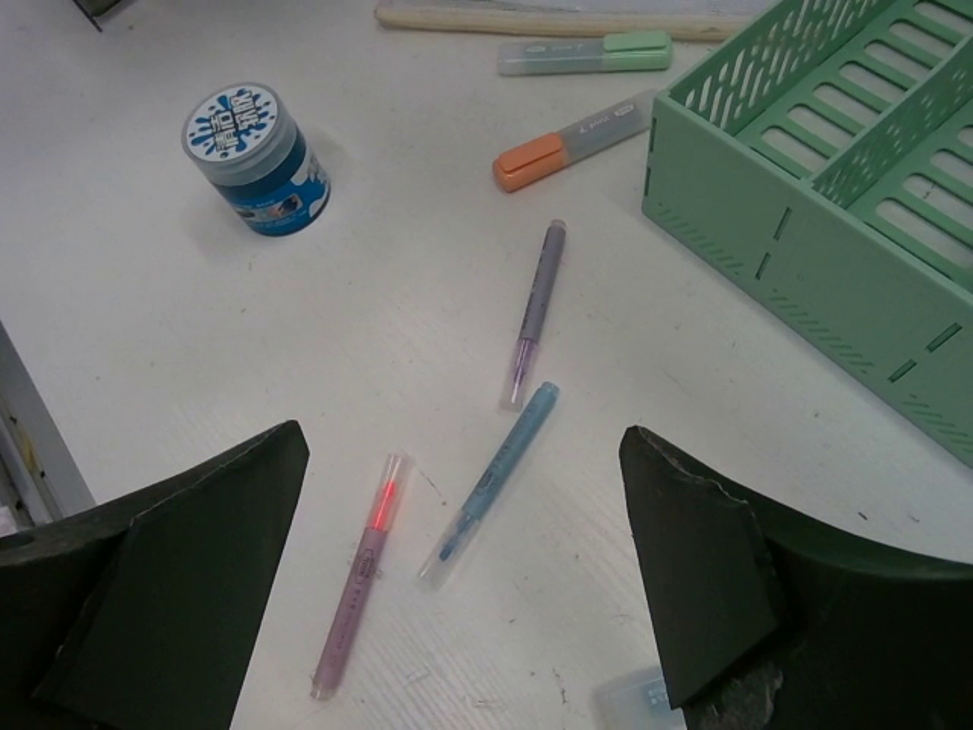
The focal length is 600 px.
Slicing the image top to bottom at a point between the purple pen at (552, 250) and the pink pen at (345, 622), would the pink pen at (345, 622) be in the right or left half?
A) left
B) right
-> A
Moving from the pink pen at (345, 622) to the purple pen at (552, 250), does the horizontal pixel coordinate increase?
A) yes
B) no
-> A
